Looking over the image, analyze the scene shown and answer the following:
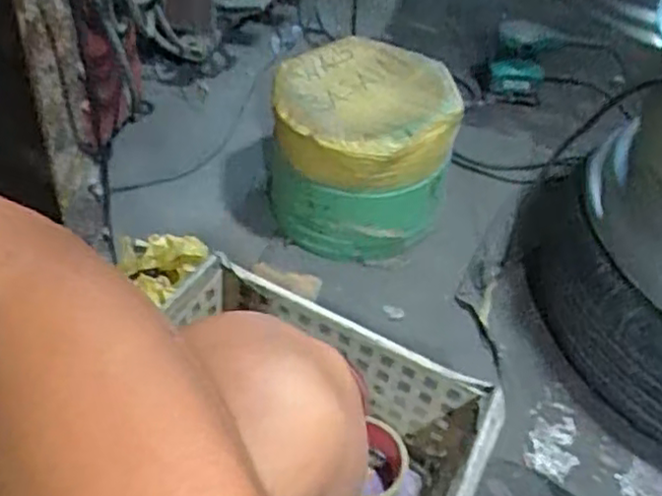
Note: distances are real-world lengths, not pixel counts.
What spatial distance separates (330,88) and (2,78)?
57.4 cm

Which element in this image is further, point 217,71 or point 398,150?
point 217,71

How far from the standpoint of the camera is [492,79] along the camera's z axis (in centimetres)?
125.4

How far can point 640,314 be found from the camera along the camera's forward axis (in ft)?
2.33

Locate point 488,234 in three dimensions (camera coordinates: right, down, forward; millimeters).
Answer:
(232, -20, 1016)

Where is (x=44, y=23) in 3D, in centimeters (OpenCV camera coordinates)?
(-16.7, -13.1, 40.1)

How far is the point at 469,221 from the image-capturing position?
40.87 inches

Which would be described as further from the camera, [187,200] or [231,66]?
[231,66]

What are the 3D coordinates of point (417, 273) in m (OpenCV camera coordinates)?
(0.118, 0.034, 0.941)

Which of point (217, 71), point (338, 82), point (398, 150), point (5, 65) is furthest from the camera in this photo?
point (217, 71)

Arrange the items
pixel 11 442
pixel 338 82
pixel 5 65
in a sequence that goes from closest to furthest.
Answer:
pixel 11 442 < pixel 5 65 < pixel 338 82

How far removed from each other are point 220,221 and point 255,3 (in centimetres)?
52.5

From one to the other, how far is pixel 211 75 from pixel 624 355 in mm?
990

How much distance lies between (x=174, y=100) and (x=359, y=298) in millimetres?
681

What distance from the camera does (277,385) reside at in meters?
0.27

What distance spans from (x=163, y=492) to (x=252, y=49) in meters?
1.37

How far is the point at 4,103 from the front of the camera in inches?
16.86

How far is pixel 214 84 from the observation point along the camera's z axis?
140.3 cm

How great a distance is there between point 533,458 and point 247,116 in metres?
0.87

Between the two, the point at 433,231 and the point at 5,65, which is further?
the point at 433,231

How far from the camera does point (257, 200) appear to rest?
3.683 ft

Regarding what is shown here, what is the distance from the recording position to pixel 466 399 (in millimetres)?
661

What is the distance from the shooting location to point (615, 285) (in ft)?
2.43
